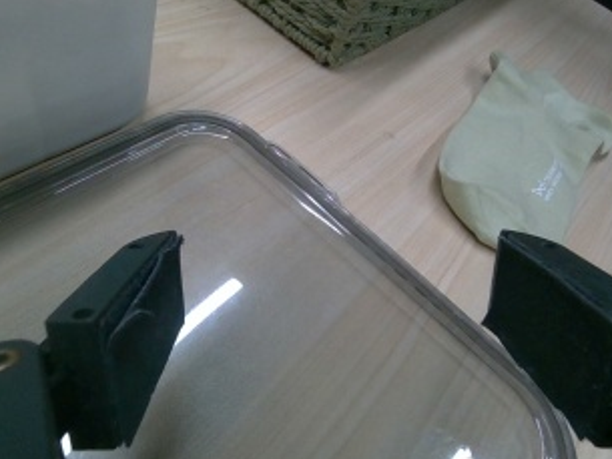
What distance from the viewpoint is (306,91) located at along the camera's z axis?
0.23 meters

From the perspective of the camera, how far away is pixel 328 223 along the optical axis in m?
0.18

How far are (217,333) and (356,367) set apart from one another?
4.9cm

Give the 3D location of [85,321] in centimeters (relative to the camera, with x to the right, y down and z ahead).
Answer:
(-3.2, 1.3, 6.1)

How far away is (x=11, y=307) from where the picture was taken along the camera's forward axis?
0.13m

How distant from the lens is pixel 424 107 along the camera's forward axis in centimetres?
25.3

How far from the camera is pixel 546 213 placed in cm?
23.0

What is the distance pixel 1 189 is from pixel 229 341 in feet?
0.30

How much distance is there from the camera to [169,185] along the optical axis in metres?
0.17

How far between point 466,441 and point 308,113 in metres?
0.16

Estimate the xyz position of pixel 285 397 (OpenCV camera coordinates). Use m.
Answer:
(-0.006, 0.053, 0.137)

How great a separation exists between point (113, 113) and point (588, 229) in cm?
24.0

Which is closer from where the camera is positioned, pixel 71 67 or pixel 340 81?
pixel 71 67

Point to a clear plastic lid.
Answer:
[342,319]

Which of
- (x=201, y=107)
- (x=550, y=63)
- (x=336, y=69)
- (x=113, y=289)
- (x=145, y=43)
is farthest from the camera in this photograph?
(x=550, y=63)

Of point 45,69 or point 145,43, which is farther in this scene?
point 145,43

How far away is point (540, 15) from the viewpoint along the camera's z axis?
0.39 m

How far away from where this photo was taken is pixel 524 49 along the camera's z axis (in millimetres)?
336
